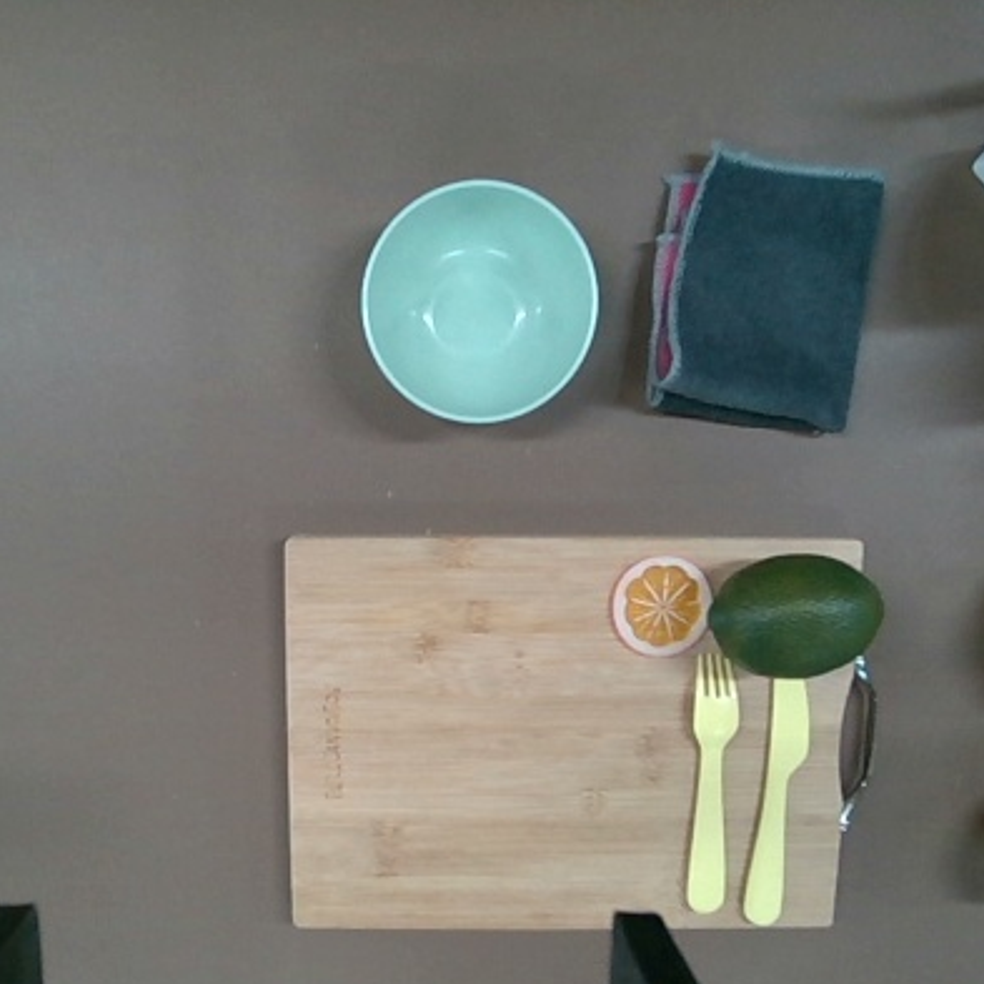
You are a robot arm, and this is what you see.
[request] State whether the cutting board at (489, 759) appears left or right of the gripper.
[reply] Right.
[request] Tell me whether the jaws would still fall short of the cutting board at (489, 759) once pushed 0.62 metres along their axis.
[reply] No.
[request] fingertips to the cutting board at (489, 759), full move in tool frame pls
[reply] Right 0.067 metres; down 0.091 metres; forward 0.397 metres.
